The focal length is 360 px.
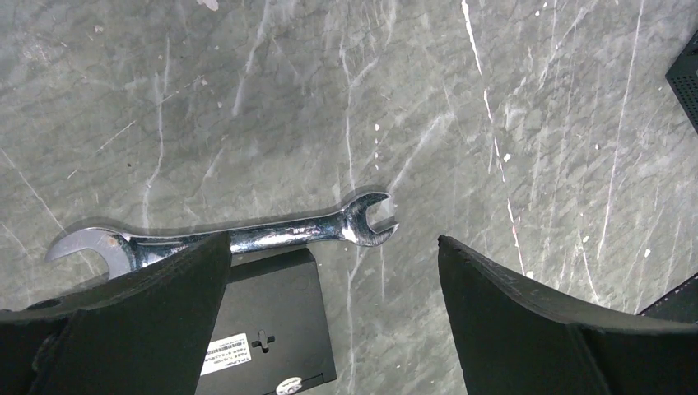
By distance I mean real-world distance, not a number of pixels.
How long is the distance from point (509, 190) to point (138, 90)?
29.8cm

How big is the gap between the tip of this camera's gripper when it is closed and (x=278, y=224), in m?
0.11

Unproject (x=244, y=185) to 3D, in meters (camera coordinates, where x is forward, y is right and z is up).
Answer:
(0.243, -0.071, 0.010)

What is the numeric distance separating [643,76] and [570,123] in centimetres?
10.3

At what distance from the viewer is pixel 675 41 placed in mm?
357

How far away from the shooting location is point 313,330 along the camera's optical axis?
0.831ft

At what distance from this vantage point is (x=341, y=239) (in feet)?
0.88

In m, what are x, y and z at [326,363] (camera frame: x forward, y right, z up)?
(0.262, -0.016, -0.121)

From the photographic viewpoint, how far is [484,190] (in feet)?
1.02

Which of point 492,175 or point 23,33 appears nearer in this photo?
point 23,33

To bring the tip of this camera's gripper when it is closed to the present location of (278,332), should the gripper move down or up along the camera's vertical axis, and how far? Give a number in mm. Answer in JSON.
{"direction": "down", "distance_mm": 74}

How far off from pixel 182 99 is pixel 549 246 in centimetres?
34.8

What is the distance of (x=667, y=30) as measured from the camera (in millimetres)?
350

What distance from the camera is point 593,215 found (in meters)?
0.36

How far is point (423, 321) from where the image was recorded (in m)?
0.32

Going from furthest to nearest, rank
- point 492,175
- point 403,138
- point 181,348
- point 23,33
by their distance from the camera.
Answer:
1. point 492,175
2. point 403,138
3. point 23,33
4. point 181,348

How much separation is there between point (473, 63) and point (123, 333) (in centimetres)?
29.1

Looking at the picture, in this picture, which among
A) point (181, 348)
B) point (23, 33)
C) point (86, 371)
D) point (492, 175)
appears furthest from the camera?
point (492, 175)

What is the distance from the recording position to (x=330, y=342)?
0.29m

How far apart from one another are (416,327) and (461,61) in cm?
22.8

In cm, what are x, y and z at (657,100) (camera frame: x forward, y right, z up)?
(36.4, 32.0, 10.2)

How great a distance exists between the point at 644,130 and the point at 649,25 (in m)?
0.10

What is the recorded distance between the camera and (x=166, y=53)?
0.701ft

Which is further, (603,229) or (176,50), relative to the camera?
(603,229)

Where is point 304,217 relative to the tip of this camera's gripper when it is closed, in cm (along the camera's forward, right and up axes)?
(11.0, -2.6, 0.4)

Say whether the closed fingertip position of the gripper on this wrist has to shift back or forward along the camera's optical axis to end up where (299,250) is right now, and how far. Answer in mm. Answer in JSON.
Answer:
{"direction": "forward", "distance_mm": 108}

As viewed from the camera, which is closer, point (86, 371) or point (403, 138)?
point (86, 371)
